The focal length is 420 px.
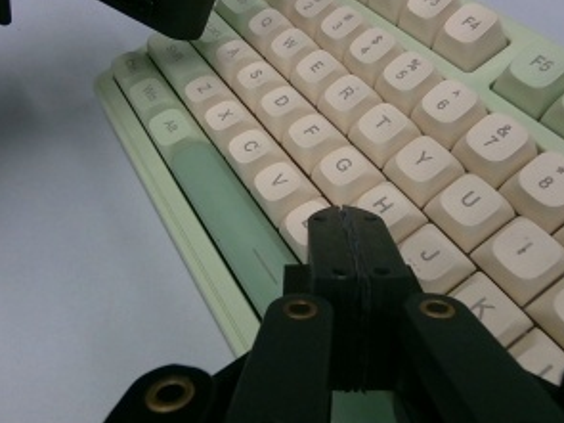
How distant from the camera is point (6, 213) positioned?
19.7 centimetres

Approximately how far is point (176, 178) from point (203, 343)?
0.06 meters

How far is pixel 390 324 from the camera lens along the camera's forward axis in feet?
0.23

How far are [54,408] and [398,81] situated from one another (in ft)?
0.52

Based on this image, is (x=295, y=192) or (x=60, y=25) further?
(x=60, y=25)

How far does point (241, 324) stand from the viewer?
0.389 feet

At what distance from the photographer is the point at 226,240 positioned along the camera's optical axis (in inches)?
5.08

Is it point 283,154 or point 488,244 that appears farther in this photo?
point 283,154

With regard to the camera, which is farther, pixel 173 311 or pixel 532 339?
pixel 173 311

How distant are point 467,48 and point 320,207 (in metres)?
0.07

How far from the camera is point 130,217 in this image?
178 mm

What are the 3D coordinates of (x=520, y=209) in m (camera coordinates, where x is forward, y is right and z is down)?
(0.109, 0.065, -0.001)

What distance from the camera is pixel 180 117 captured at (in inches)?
6.34

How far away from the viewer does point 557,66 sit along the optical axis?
0.386ft

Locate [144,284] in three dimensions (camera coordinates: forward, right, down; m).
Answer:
(0.160, -0.052, 0.028)

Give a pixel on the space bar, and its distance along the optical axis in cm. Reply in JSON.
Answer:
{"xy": [220, 209], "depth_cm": 13.5}

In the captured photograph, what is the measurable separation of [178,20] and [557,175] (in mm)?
132

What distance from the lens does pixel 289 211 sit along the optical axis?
126 mm
